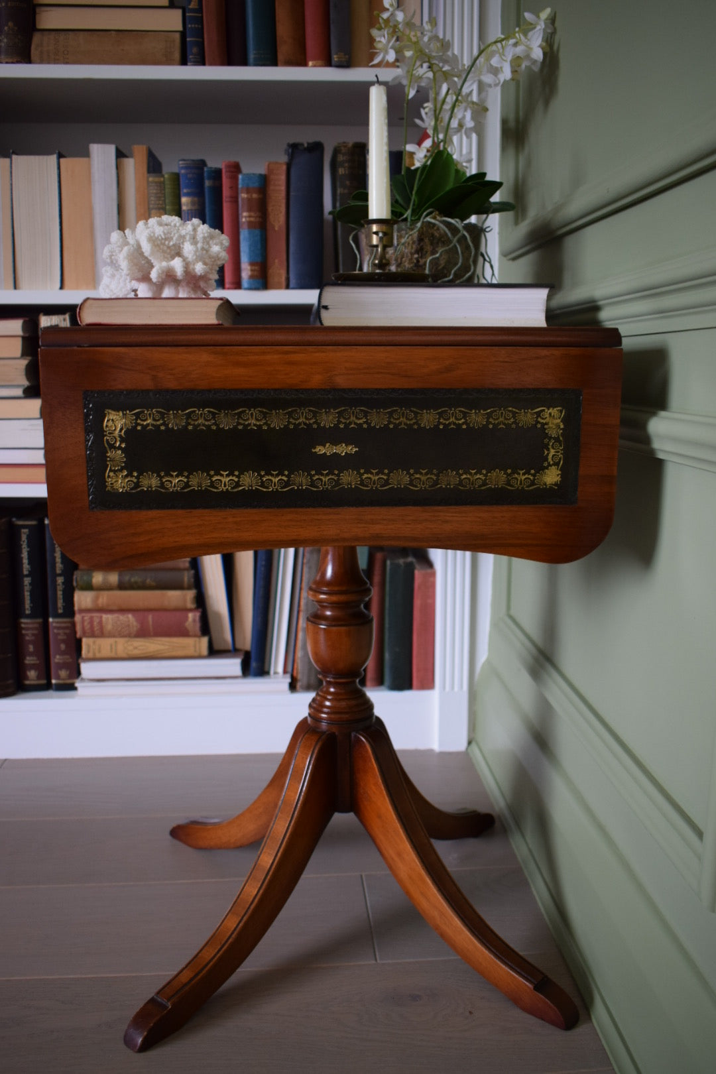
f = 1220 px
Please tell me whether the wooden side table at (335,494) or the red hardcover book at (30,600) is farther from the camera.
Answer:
The red hardcover book.
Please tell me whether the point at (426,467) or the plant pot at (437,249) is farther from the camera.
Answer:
The plant pot at (437,249).
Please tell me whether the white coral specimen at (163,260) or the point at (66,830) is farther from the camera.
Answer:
The point at (66,830).
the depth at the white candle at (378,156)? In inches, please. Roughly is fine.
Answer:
About 51 in from the camera.
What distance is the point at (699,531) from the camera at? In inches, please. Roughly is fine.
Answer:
About 45 in from the camera.
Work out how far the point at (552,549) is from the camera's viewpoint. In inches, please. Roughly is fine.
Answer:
Somewhere near 48 in.
